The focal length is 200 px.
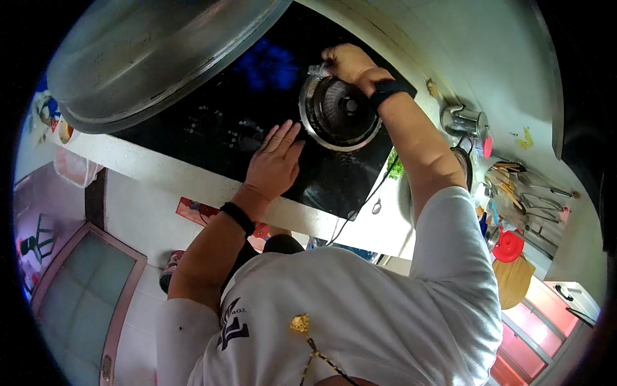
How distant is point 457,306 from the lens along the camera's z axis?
12.9 centimetres

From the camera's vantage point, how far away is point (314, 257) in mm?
269

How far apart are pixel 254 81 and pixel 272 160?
16.8 centimetres

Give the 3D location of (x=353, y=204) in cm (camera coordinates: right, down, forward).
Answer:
(10.1, -0.5, 51.5)

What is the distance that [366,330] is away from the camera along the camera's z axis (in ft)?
0.504

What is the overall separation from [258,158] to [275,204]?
0.131 m

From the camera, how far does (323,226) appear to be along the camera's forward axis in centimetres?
51.9

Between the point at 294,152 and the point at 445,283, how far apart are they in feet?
1.077

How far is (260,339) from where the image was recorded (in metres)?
0.151

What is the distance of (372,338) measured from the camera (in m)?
0.144

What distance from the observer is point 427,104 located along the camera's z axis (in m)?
0.476

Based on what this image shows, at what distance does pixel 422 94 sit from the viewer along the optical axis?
45.3cm

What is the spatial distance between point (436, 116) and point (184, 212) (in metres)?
1.383

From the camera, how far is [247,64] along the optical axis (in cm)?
29.3

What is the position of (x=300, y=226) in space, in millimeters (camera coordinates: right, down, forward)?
(-37, 50, 492)

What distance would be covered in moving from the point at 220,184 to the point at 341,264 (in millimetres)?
291

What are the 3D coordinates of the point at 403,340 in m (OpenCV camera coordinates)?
(0.078, 0.117, 0.131)
